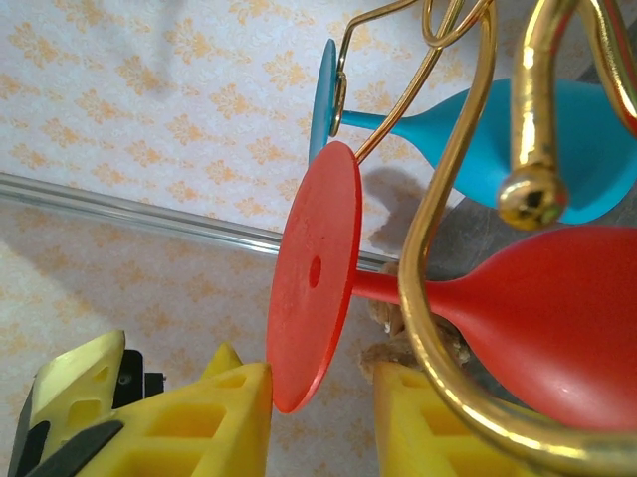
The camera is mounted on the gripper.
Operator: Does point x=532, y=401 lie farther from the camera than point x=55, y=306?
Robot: no
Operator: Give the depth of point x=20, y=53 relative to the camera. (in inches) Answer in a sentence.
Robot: The distance between the lens and point x=20, y=53 is 19.4 inches.
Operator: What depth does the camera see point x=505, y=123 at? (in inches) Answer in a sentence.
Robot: Point x=505, y=123 is at a depth of 7.9 inches.
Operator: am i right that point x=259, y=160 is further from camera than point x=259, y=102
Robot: yes
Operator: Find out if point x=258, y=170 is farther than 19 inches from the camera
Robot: yes
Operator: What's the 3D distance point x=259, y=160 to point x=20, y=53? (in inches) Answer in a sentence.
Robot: A straight line from point x=259, y=160 to point x=20, y=53 would be 13.1 inches long.
